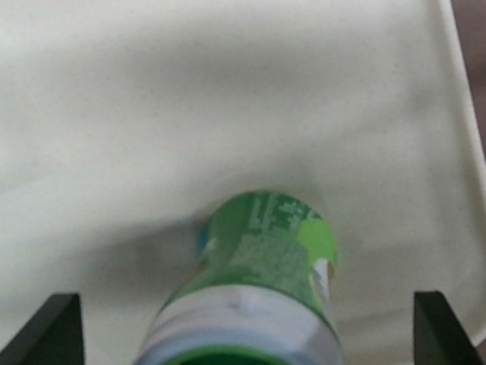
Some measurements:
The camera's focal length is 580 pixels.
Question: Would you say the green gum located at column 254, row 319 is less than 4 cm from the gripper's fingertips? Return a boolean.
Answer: true

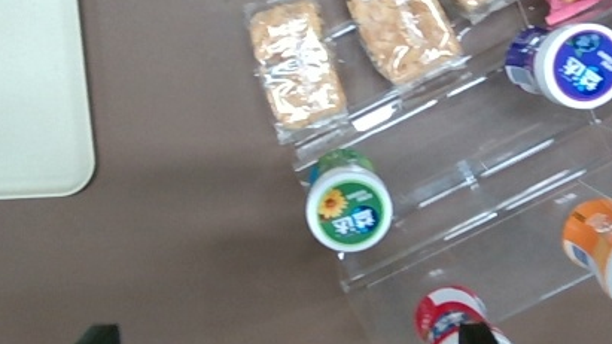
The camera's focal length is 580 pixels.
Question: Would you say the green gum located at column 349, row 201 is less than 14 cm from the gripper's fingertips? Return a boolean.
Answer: false

